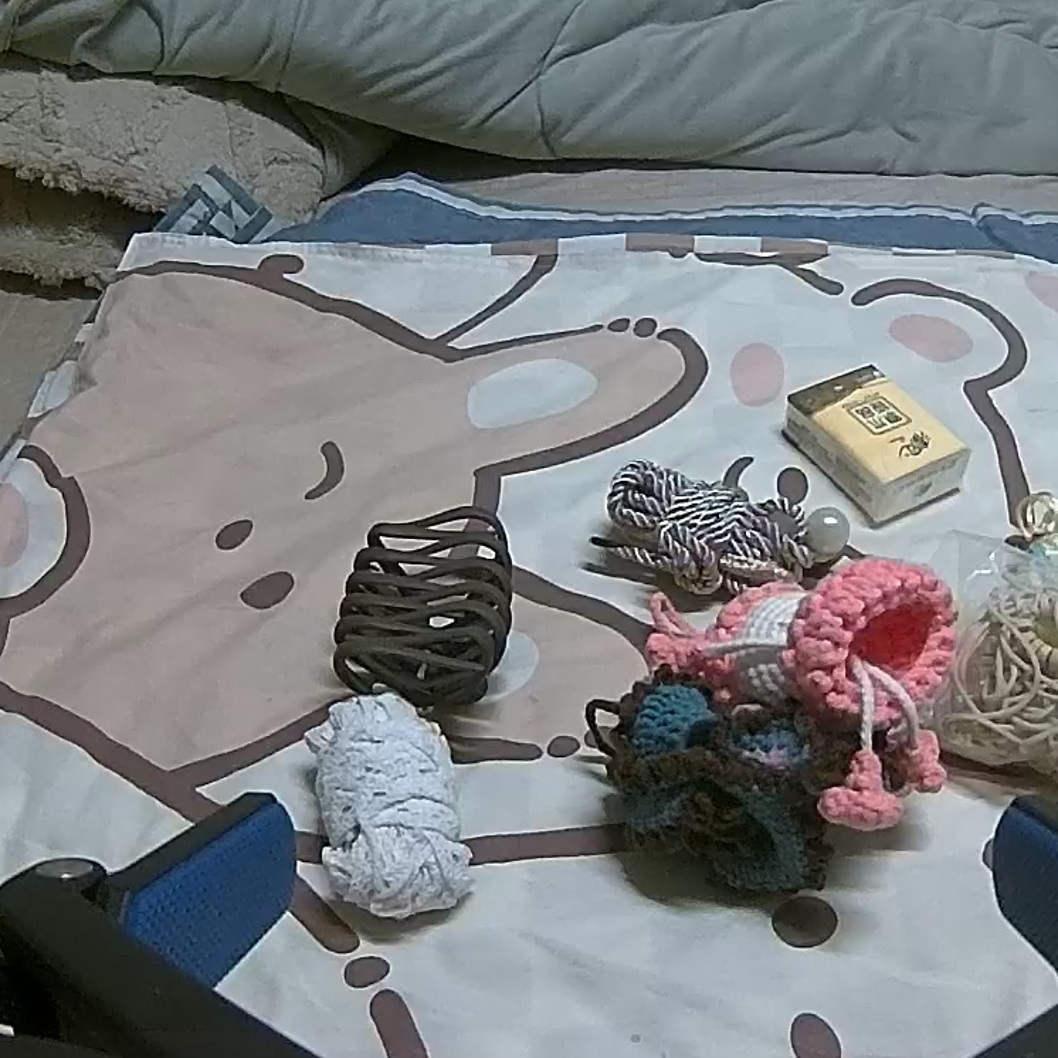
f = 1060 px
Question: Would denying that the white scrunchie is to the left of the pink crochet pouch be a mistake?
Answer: yes

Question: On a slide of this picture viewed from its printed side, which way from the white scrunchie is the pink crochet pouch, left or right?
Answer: right

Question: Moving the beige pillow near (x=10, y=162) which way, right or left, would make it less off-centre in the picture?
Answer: right

